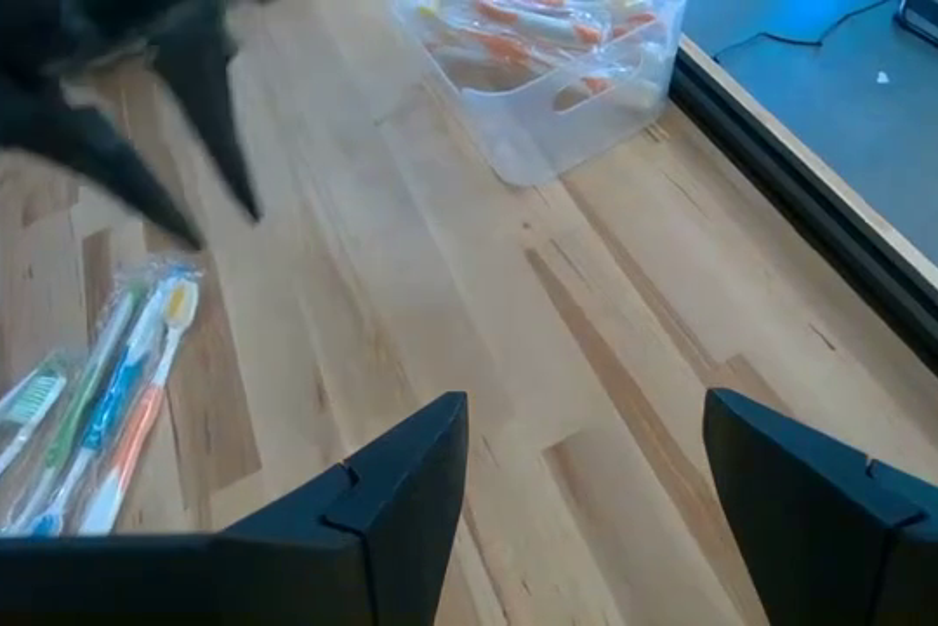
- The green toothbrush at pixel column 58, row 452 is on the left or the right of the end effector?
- left
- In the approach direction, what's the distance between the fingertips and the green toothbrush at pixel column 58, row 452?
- around 16.5 cm
